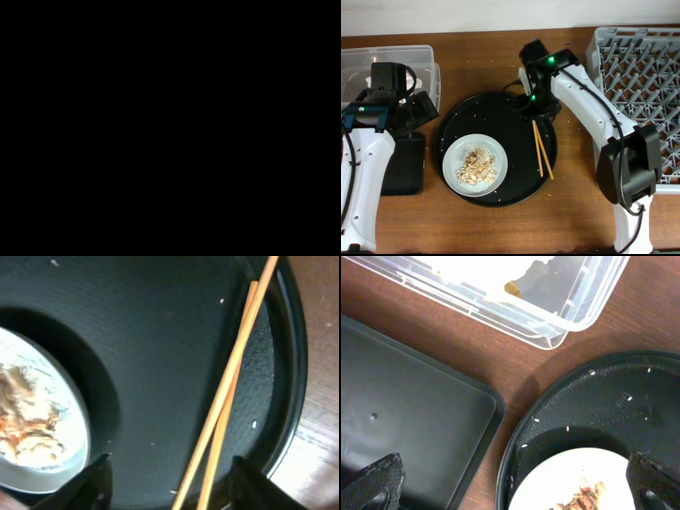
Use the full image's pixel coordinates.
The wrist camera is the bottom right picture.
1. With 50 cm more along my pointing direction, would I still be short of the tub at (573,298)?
No.
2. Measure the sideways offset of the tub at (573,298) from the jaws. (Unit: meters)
Probably 0.072 m to the right.
